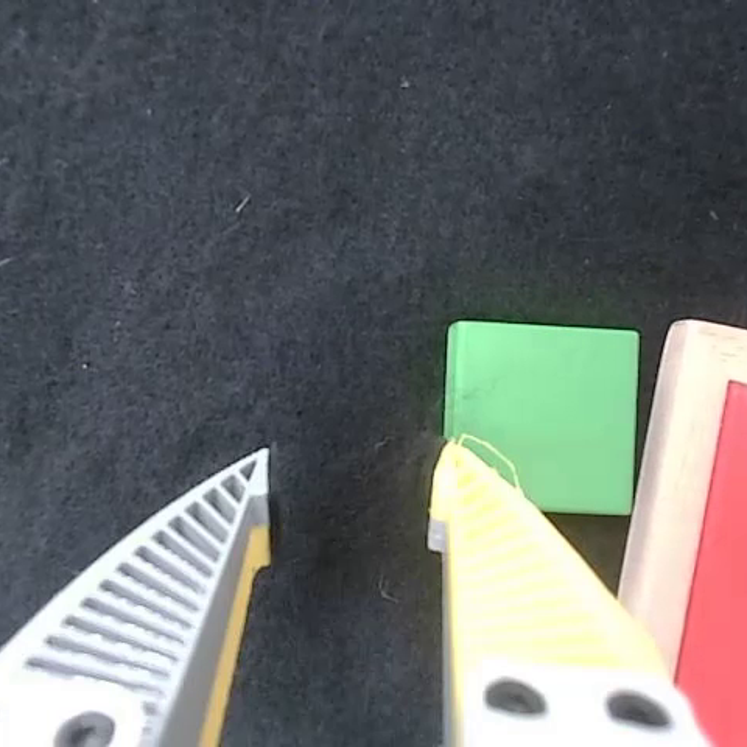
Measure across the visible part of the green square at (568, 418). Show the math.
True size: about 3.5 cm
Opposite edges: (444, 414), (637, 421)
Size in the image = sqrt((637 - 444)^2 + (421 - 414)^2) = 193 px
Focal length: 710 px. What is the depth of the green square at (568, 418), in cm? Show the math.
Distance = focal length * true size / size in the image = 710 * 3.5 / 193 = 12.9 cm
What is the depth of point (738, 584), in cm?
13.3
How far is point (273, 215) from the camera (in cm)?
13.9
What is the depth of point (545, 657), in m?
0.076
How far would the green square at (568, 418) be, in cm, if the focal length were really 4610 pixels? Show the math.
Distance = focal length * true size / size in the image = 4610 * 3.5 / 193 = 83.6 cm
